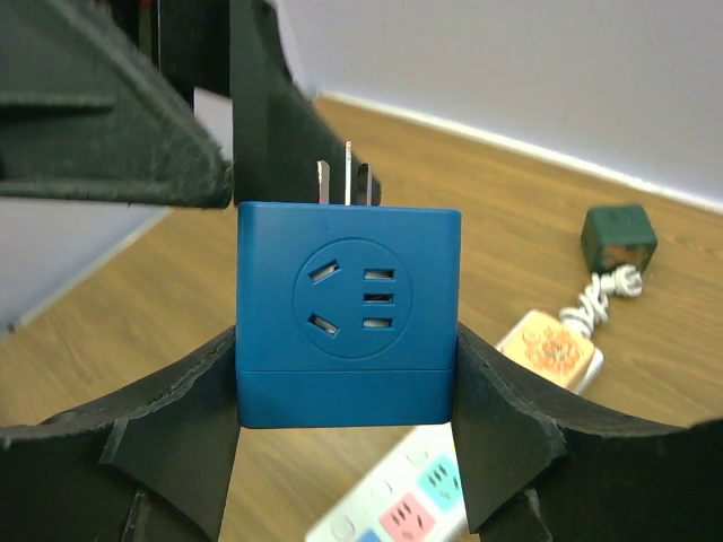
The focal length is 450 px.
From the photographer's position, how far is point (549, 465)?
0.062 metres

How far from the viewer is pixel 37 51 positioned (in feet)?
0.357

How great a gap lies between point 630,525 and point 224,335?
106 mm

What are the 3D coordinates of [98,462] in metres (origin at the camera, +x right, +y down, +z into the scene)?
(-0.038, 0.027, 0.063)

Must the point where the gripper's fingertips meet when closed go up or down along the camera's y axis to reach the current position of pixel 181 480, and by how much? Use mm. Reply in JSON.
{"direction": "down", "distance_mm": 23}

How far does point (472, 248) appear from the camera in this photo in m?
0.547

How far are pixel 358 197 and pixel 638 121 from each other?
1.675 ft

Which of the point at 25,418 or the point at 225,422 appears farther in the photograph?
the point at 25,418

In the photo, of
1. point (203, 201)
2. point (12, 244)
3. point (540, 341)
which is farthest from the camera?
point (12, 244)

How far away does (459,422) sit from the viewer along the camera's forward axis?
0.402ft

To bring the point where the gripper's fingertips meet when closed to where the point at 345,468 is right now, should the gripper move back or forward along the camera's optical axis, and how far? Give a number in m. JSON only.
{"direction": "forward", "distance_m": 0.263}

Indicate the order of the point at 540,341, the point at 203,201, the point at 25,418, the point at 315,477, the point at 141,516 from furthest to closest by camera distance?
1. the point at 25,418
2. the point at 315,477
3. the point at 540,341
4. the point at 203,201
5. the point at 141,516

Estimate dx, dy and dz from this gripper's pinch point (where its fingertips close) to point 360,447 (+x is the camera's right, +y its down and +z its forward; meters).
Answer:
(0.002, 0.145, 0.272)

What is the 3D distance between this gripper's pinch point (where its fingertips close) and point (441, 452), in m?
0.272

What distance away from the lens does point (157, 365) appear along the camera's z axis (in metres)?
0.523

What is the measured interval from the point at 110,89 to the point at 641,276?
0.515 meters

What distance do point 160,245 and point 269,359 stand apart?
0.612 metres

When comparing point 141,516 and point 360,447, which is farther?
point 360,447

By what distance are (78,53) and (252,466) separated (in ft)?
1.324

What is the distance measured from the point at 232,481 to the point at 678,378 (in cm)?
42.8

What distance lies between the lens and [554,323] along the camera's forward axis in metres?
0.366

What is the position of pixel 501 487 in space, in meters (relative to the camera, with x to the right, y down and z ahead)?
(0.026, 0.041, 0.085)

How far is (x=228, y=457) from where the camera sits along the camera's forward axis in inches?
4.74

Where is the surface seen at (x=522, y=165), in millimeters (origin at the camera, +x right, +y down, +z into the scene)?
(223, -152, 625)

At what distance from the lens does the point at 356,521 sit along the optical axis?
355mm

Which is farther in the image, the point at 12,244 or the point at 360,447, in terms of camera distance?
the point at 12,244

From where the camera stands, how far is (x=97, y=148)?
10.9 cm
